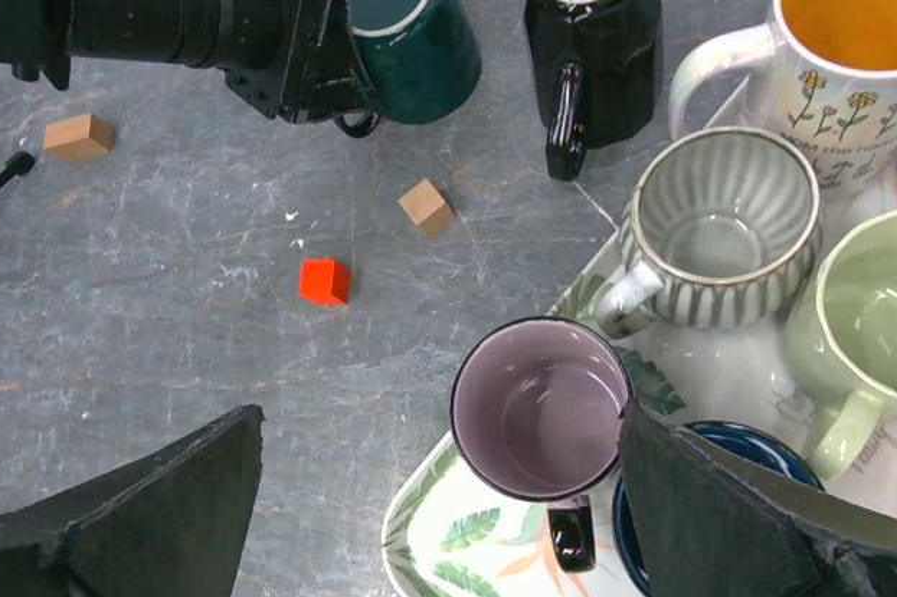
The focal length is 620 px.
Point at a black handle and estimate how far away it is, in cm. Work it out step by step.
Pixel: (565, 147)
Edges: (564, 180), (569, 62)
Size in the image = sqrt((569 - 564)^2 + (180 - 62)^2) = 118 px
Physical size ≈ 6.9 cm
Depth = focal length * physical size / size in the image = 620 * 6.9 / 118 = 36.3 cm
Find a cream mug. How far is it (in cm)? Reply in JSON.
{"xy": [845, 97], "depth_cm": 27.2}
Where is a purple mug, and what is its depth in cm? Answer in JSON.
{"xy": [540, 396], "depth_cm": 36.9}
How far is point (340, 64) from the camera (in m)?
0.380
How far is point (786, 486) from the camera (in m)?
0.094
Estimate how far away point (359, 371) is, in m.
0.429
